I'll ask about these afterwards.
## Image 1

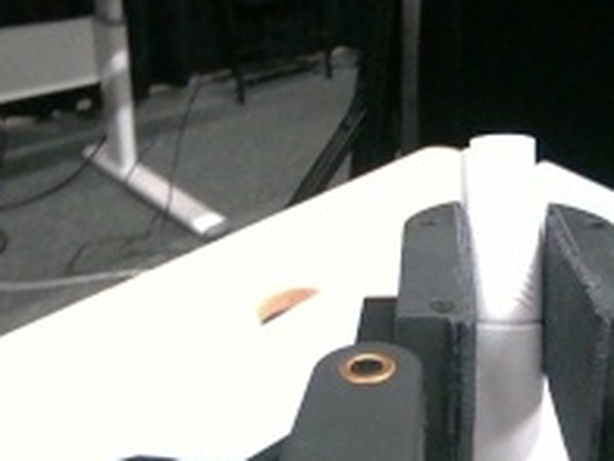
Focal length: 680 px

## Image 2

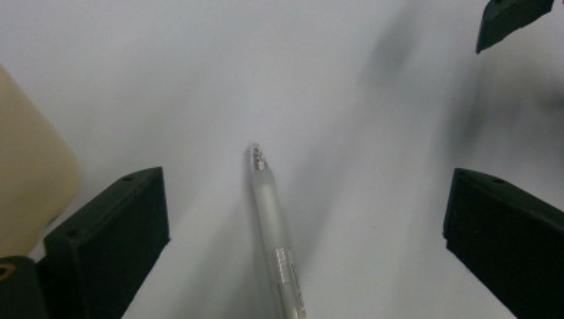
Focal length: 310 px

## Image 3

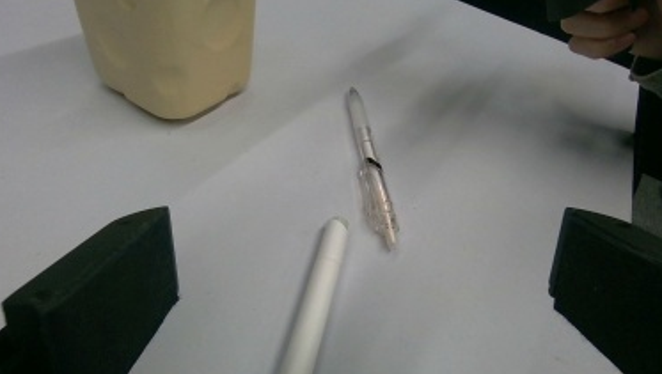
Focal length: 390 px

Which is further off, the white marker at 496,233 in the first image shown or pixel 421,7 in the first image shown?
Pixel 421,7 in the first image shown
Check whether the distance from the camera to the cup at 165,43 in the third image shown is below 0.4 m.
Yes
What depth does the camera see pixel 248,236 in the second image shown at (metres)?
0.15 m
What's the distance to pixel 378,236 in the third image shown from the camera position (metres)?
0.22 m
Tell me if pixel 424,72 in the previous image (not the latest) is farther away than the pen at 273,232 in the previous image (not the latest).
Yes
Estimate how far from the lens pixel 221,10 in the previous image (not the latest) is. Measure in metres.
0.20 m
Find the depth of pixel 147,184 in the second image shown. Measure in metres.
0.08 m
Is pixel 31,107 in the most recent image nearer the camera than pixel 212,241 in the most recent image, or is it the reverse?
Pixel 212,241 in the most recent image
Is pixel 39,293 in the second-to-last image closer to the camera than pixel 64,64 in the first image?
Yes
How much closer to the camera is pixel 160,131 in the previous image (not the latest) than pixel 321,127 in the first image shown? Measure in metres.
2.02 m
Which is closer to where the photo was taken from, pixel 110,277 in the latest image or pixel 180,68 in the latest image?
Pixel 110,277 in the latest image
